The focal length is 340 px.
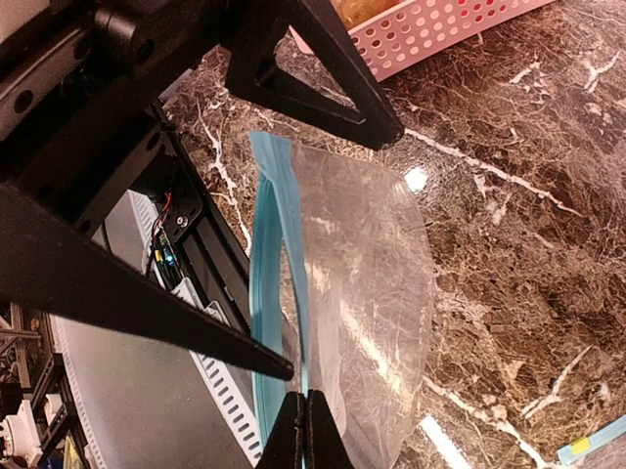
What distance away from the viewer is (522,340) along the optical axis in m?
0.20

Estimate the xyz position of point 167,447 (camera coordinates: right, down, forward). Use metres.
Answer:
(-0.172, 0.268, 0.342)

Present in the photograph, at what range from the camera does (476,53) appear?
0.26 metres

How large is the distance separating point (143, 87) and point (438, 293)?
0.764 feet

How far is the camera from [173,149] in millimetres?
446

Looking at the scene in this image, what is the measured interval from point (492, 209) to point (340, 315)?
14.5cm

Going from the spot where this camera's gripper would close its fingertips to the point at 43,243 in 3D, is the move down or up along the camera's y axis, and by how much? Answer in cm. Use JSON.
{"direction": "up", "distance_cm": 5.0}

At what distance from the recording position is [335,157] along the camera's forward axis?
1.017 ft

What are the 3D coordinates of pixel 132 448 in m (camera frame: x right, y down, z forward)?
(-0.251, 0.313, 0.377)

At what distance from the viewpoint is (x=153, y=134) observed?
0.341 feet

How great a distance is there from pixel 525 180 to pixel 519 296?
90 mm

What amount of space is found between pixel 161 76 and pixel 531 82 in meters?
0.29

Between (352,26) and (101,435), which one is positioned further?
(101,435)

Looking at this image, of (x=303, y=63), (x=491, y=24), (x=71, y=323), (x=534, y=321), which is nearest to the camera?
(x=534, y=321)

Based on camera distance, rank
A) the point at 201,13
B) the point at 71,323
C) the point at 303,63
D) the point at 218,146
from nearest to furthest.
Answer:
the point at 201,13, the point at 303,63, the point at 218,146, the point at 71,323

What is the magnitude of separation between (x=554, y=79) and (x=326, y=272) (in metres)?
0.27

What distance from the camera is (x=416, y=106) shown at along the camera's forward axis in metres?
0.28

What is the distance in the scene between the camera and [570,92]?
0.21 meters

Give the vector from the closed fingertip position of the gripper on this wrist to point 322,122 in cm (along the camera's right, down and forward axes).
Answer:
(0.7, -9.6, 3.2)

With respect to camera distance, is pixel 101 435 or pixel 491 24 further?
pixel 101 435

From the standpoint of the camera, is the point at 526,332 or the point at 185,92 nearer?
the point at 526,332

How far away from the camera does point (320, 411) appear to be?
7.8 cm

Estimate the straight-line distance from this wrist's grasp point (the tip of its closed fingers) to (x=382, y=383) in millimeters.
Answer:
169

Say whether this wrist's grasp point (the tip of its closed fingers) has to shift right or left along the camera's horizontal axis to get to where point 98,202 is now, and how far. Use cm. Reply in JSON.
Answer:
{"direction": "left", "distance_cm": 6.6}

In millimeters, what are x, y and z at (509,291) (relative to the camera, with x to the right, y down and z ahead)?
(151, 42, 213)

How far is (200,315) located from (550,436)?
26.2 cm

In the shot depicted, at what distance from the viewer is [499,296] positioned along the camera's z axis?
216 millimetres
